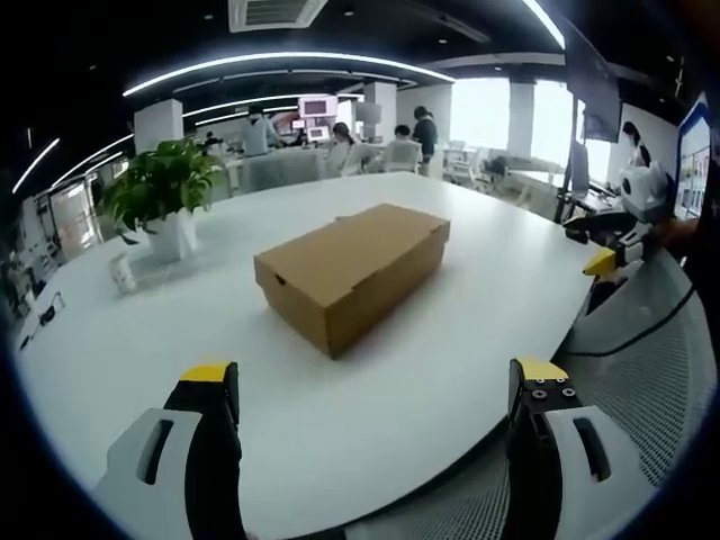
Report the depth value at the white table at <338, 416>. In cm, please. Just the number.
20.6

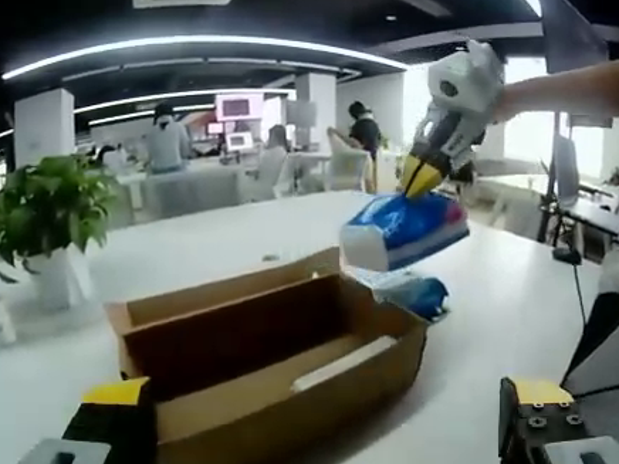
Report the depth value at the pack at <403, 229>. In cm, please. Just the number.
30.2

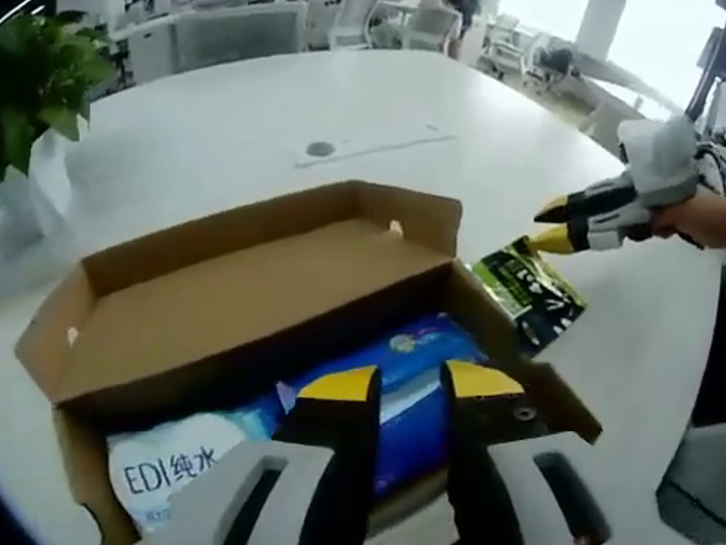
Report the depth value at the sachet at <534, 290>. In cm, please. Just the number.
29.4

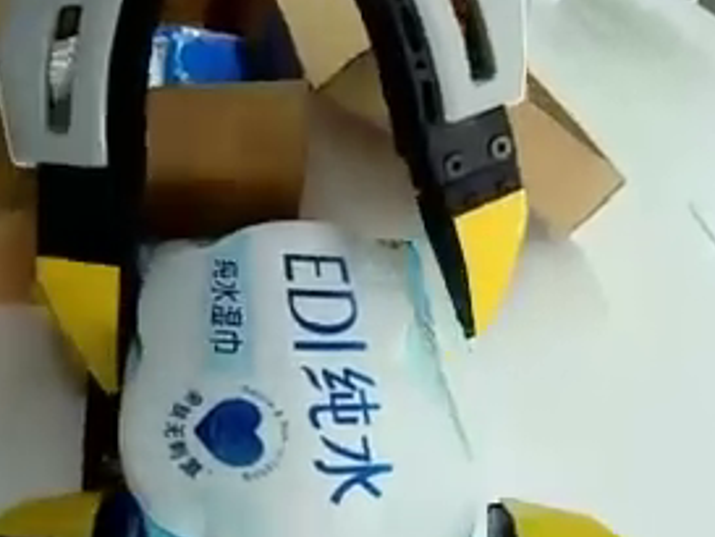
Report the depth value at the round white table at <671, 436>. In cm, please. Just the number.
19.8

